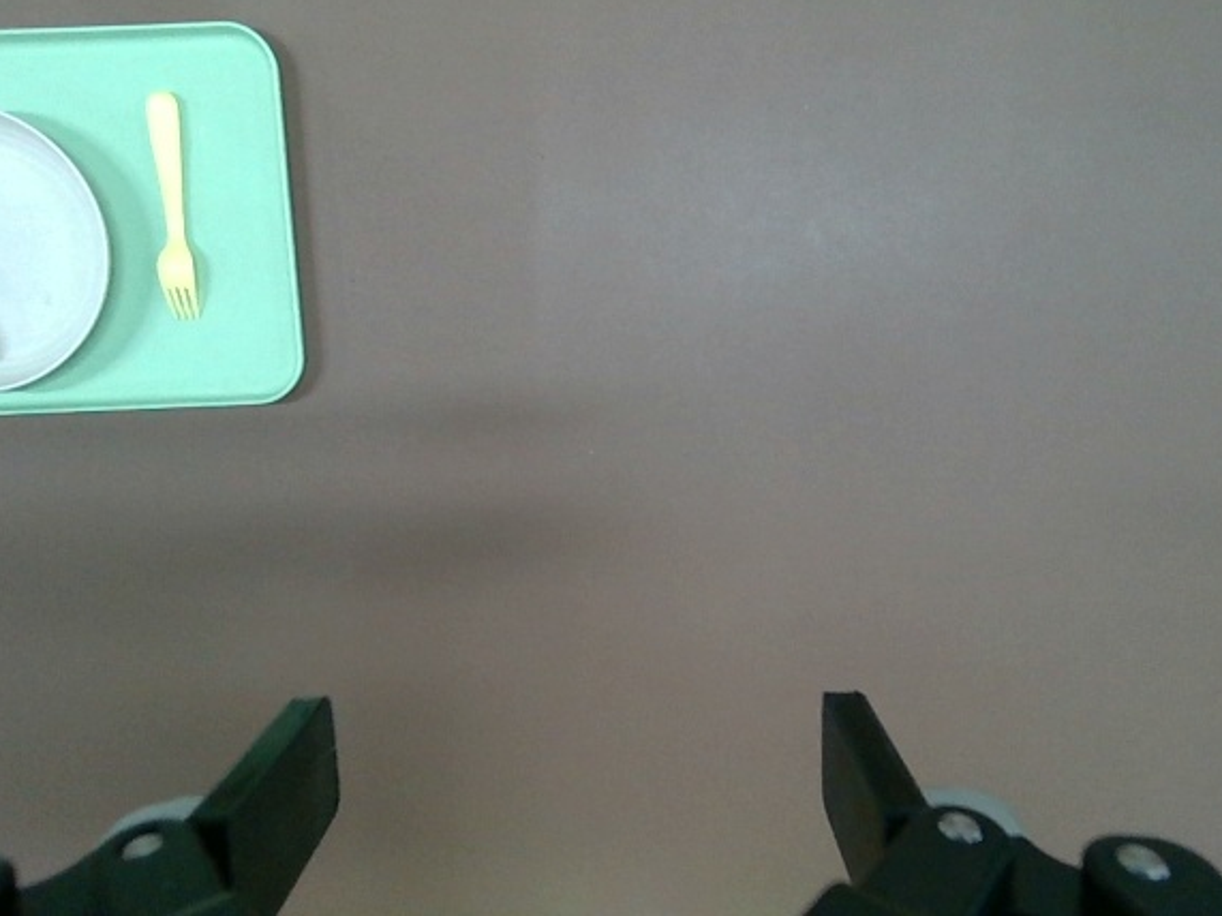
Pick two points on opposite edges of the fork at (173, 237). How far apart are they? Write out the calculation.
Real span ≈ 15.7 cm
Edge pixels: (159, 92), (181, 318)
Span in the image = √((181 − 159)² + (318 − 92)²) = 227 px
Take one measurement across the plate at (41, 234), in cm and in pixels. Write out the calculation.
Real span ≈ 18.4 cm
Edge pixels: (27, 125), (27, 386)
Span in the image = 386 − 125 = 261 px
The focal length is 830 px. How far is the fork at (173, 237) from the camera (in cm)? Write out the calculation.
Depth = focal length × real span / span in the image = 830 × 15.7 / 227 = 57.4 cm
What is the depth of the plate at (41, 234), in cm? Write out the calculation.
Depth = focal length × real span / span in the image = 830 × 18.4 / 261 = 58.5 cm
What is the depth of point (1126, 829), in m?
0.656
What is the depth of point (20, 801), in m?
0.651
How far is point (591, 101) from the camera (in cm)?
58.0
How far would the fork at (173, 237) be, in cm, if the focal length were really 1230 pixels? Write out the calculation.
Depth = focal length × real span / span in the image = 1230 × 15.7 / 227 = 85.1 cm
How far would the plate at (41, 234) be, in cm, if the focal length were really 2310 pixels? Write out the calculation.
Depth = focal length × real span / span in the image = 2310 × 18.4 / 261 = 162.9 cm
